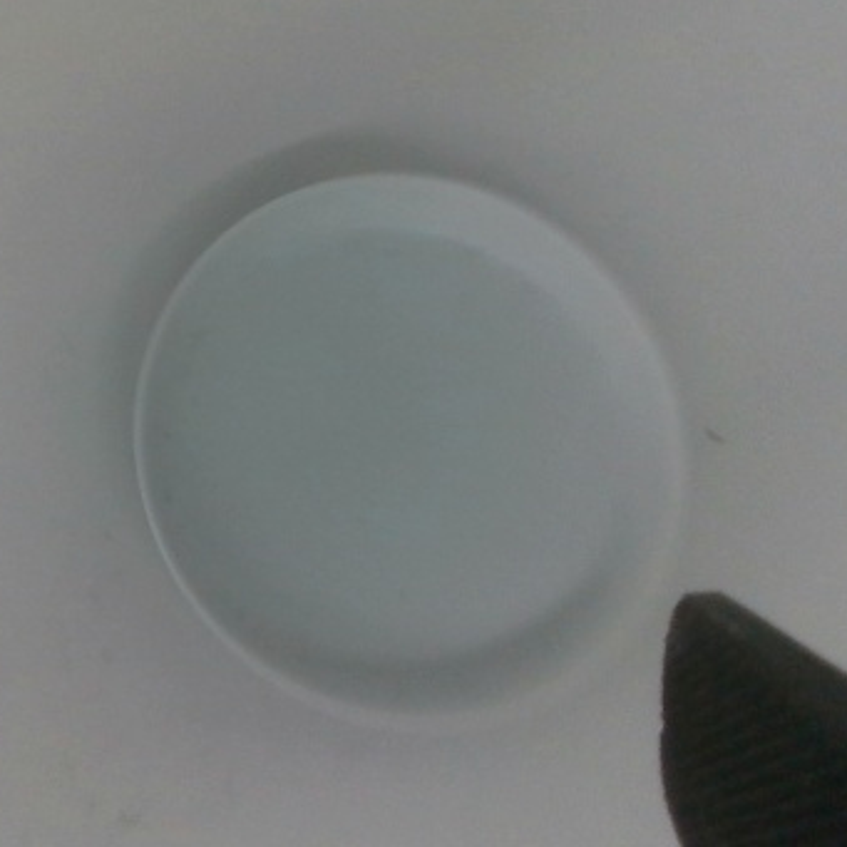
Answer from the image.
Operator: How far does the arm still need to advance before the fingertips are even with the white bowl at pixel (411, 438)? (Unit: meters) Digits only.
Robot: 0.253
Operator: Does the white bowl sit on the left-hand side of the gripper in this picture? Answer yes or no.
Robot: No.
